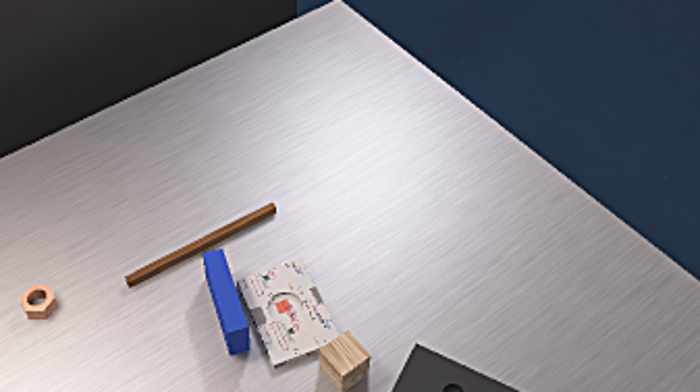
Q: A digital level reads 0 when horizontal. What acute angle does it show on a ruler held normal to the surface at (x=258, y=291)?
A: 89 deg
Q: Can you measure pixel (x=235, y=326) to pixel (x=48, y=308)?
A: 206 millimeters
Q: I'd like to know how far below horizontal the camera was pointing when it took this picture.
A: 51 deg
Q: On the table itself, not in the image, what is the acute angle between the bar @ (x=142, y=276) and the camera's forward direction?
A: 51 deg
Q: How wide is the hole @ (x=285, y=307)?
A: 38 millimeters
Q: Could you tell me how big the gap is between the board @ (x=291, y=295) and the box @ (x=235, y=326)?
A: 8 millimeters
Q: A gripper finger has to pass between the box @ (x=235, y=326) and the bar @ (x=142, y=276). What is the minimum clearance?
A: 33 millimeters
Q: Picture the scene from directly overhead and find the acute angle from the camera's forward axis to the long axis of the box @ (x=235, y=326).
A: 24 deg
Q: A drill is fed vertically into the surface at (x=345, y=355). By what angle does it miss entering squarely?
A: 1 deg
